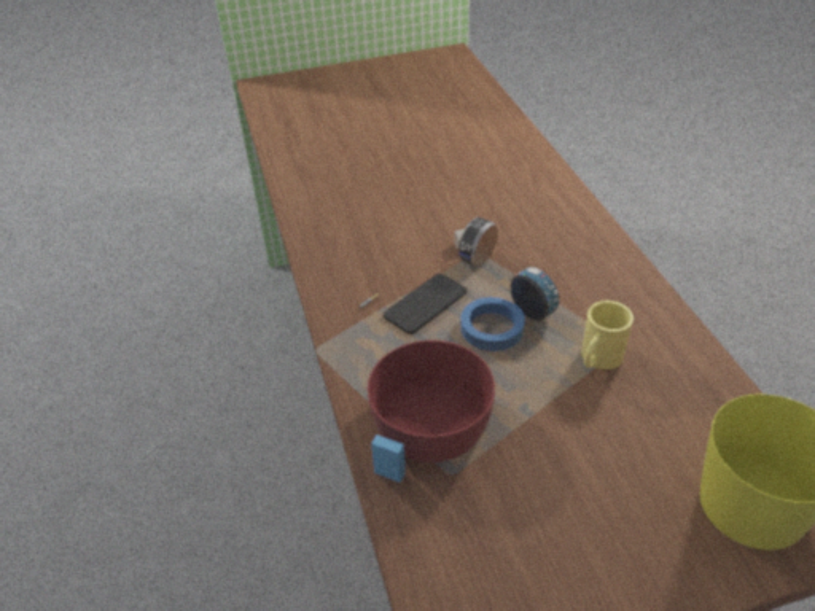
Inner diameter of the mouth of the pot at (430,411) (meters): 0.176
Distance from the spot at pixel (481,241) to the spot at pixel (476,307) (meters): 0.133
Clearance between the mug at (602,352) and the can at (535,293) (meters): 0.065
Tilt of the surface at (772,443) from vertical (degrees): 7
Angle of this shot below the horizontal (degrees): 43
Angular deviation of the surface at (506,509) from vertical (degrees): 90
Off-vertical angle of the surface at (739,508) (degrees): 6
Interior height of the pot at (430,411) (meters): 0.070
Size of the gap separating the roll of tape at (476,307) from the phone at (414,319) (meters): 0.035
